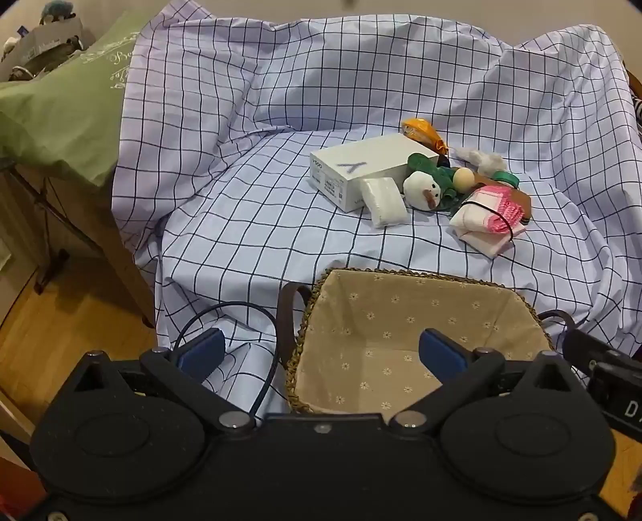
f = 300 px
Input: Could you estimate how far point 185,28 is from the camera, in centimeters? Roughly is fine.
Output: 44
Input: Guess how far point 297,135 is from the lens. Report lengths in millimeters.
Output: 562
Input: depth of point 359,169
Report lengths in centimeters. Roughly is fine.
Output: 37
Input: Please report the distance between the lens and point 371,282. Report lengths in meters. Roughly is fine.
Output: 0.32
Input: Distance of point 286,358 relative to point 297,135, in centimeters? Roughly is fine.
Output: 47
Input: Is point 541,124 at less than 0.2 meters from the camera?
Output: No.
